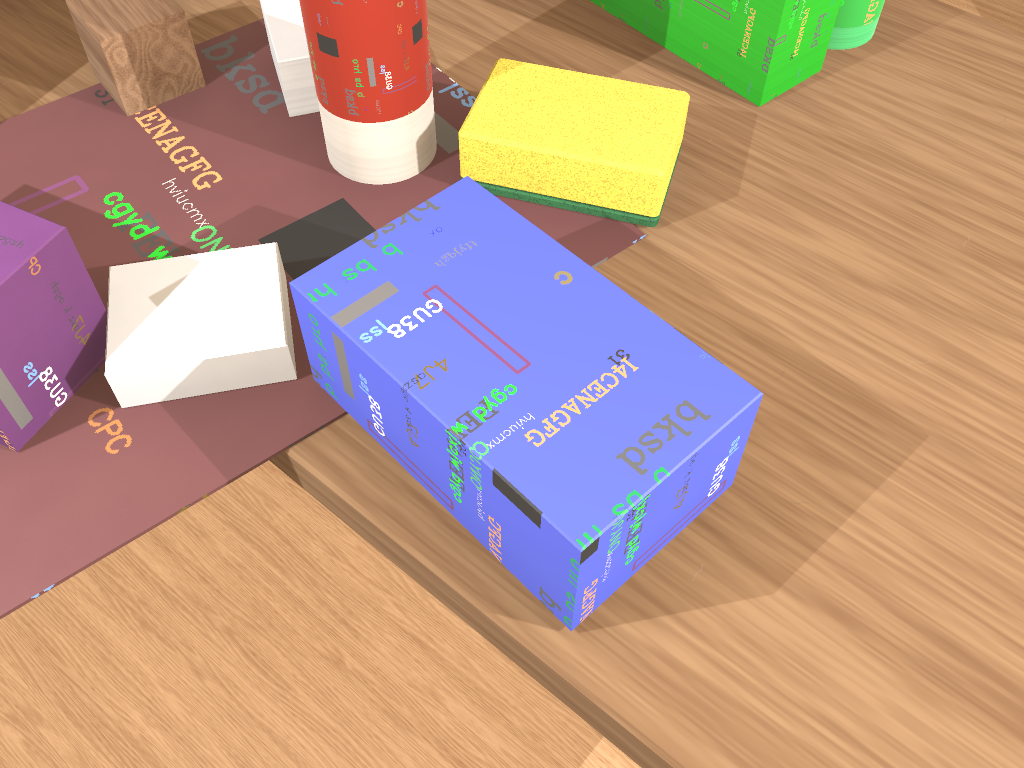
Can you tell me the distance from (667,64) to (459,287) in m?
0.28

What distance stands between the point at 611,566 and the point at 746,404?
7.6 cm

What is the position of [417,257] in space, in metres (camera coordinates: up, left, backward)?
(0.052, 0.038, -0.399)

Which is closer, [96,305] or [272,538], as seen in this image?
[96,305]

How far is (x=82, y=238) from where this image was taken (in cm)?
49.6

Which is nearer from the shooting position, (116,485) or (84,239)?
(116,485)

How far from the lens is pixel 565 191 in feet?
1.64

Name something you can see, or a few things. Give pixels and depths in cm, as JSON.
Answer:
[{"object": "box", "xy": [198, 325], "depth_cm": 42.8}, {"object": "cube", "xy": [138, 50], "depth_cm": 53.4}]

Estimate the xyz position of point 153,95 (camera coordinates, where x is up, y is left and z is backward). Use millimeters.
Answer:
(164, 204, -557)

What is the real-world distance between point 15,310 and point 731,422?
281 millimetres

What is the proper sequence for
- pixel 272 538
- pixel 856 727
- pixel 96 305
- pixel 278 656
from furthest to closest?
pixel 272 538 → pixel 278 656 → pixel 96 305 → pixel 856 727

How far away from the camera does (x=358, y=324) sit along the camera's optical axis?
376 millimetres

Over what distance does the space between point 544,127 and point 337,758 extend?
786 millimetres

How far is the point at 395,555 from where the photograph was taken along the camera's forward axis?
408 millimetres

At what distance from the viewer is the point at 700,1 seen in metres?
0.56

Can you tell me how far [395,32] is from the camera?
456 millimetres

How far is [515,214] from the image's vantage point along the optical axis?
0.41 metres

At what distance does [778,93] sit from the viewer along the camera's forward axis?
22.48 inches
